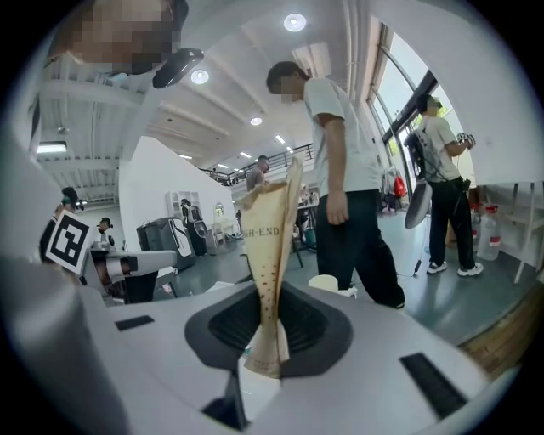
Input: Pixel [206, 128] vs pixel [201, 233]: is the first one nearer the camera? Yes or no?
Output: No.
Input: What depth does the camera see pixel [284, 115] at in metres? Leave out the unit.
Output: 5.81
Input: Checking: how far is pixel [206, 128] from pixel [168, 166] in metres? Leave out the unit.
Output: 4.21
